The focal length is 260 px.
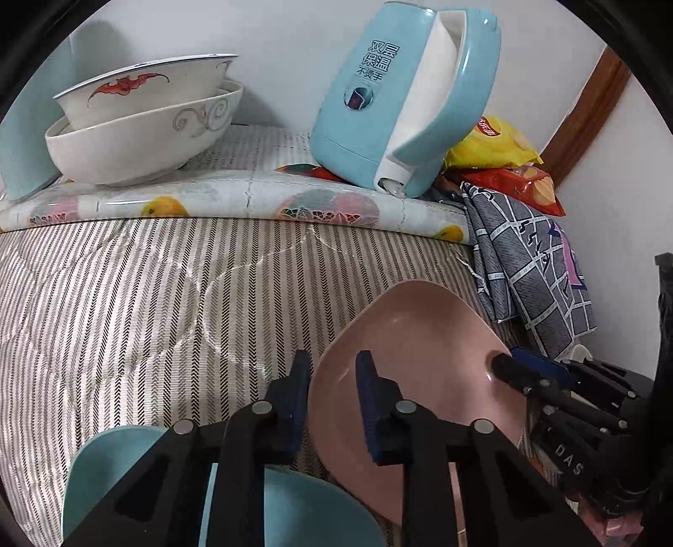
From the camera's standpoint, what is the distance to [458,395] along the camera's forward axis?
150 mm

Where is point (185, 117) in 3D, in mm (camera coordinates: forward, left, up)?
(119, 95, 113)

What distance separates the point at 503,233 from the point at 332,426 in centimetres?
20.7

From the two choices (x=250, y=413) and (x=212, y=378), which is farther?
(x=212, y=378)

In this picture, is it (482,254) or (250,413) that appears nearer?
(250,413)

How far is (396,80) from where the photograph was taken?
0.486 feet

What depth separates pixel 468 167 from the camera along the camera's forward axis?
272mm

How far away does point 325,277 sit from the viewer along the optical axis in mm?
176

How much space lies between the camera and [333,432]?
11.0 centimetres

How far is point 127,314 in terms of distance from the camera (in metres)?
0.12

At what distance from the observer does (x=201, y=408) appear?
0.11 m

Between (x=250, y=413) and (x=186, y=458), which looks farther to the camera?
(x=250, y=413)

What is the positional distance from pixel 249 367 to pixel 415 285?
109 mm

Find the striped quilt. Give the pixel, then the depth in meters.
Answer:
(139,303), 0.125 meters

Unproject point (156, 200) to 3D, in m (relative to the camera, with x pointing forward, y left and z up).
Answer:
(0.142, 0.123, 0.064)

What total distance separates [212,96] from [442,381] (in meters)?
0.28

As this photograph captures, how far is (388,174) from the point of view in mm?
206

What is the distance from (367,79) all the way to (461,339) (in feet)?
0.71

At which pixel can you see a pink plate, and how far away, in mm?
[425,349], 158 mm

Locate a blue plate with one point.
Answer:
[294,505]
